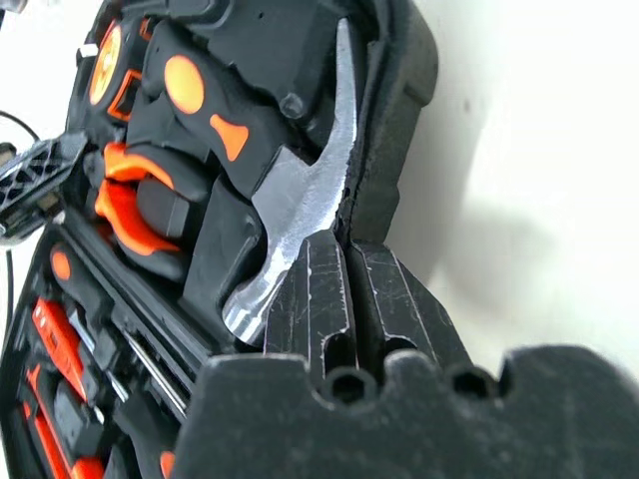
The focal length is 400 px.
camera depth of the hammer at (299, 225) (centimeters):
11.1
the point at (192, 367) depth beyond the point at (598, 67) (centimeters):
3.0
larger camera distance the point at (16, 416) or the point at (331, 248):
point at (16, 416)
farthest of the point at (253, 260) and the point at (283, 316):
point at (253, 260)
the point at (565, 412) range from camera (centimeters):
4.8
